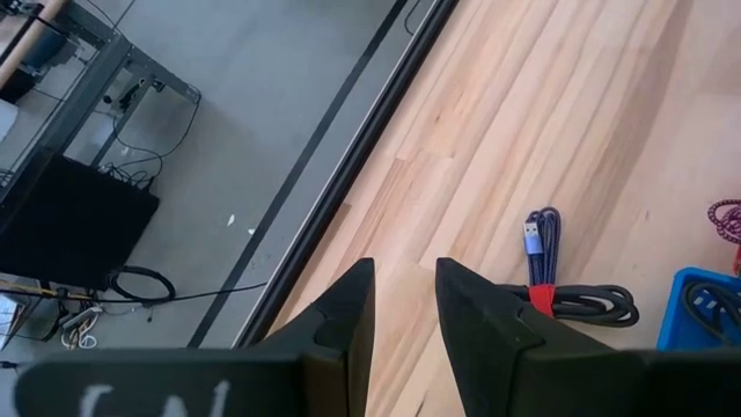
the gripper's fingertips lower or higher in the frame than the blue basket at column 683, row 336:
higher
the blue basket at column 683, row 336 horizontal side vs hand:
right
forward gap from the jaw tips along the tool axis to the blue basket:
10.0 cm
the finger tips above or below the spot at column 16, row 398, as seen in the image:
above
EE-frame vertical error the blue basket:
down 10.0 cm
